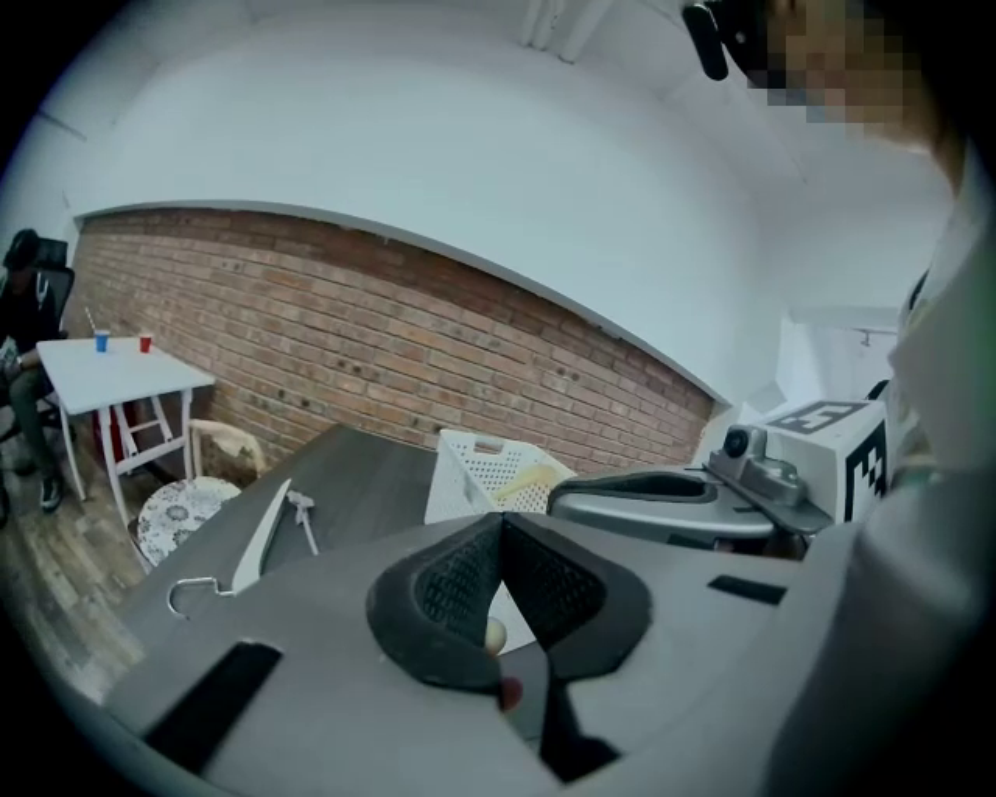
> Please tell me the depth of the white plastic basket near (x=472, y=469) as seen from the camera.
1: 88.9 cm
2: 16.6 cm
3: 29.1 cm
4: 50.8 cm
4
